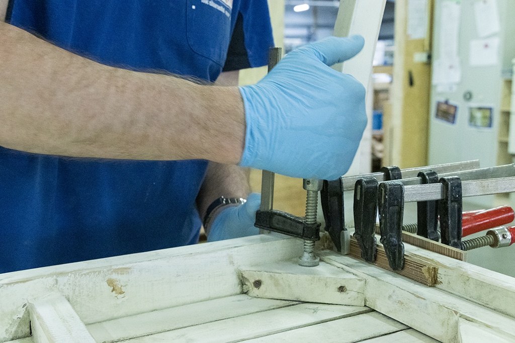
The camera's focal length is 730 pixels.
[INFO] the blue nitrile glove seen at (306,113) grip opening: 0.11 m
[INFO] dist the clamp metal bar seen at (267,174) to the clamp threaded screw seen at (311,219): 0.06 m
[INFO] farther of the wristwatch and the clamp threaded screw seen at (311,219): the wristwatch
